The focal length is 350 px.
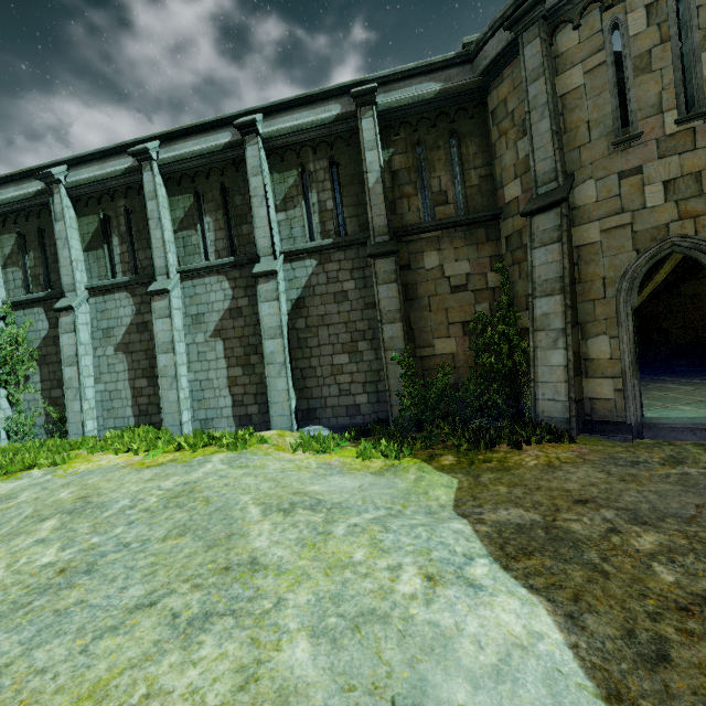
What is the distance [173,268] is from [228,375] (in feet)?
13.3

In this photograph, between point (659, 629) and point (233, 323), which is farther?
point (233, 323)

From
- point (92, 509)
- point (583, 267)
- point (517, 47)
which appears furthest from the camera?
point (517, 47)

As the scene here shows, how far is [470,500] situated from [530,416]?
410 centimetres

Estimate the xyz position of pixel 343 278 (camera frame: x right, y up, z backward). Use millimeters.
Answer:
(-289, 2294, -10875)

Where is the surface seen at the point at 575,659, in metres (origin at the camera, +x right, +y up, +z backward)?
(1.61, -2.21, -2.55)

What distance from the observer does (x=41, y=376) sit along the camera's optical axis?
1292 centimetres

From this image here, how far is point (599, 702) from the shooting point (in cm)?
230

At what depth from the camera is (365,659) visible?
2.58m

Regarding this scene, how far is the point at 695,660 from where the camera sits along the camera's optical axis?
8.29 feet

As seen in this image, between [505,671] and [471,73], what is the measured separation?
12.8 m

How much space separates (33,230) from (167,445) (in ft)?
33.8

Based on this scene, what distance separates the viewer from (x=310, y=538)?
414cm

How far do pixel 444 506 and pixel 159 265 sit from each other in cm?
1133

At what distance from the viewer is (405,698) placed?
2336 mm

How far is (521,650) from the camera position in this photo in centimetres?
262

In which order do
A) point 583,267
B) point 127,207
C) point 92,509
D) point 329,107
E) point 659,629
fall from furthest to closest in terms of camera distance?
point 127,207 > point 329,107 > point 583,267 > point 92,509 > point 659,629

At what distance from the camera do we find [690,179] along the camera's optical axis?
692cm

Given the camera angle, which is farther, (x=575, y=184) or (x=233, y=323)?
(x=233, y=323)

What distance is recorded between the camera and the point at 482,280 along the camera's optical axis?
398 inches

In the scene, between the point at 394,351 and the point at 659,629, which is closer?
the point at 659,629

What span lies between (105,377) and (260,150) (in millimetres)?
9338

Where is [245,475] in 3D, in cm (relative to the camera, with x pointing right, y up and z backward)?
(-204, -233, -669)
